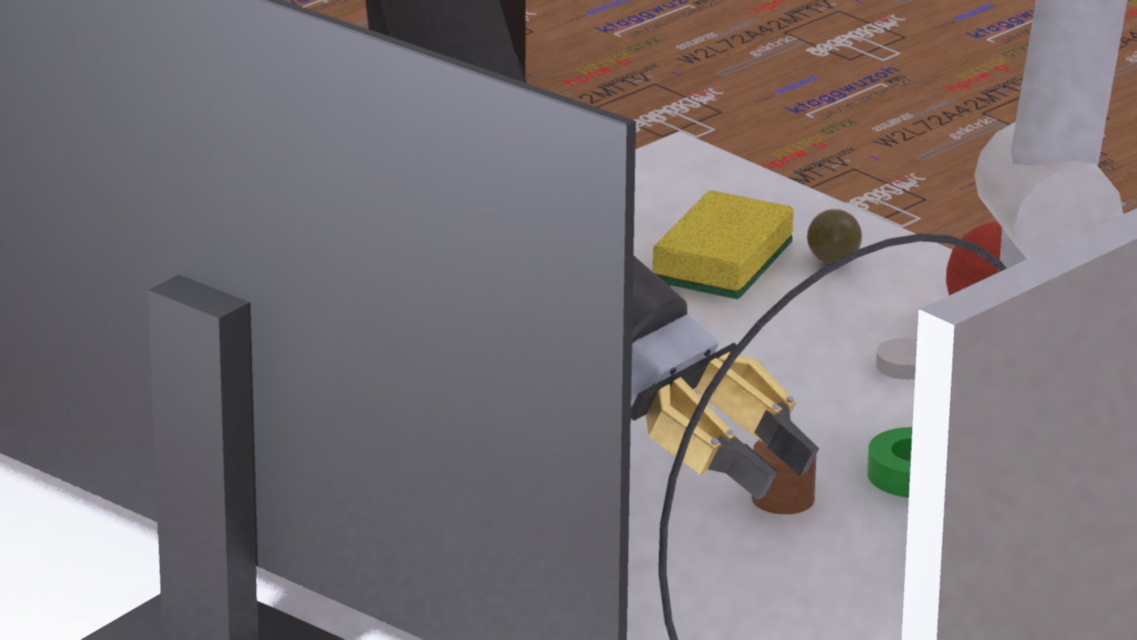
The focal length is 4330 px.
[INFO] distance camera to the cap at pixel <897, 358> (m): 3.0
[INFO] shallower of the spot at <587, 57> and the ball at pixel <833, 235>: ball at pixel <833, 235>
[INFO] front-most of the spot at <797, 399>, the spot at <456, 636>: spot at <456, 636>
[INFO] depth at the sponge at pixel <724, 244> (m): 3.1
[INFO] the spot at <369, 536> z distance from camera (m): 2.5
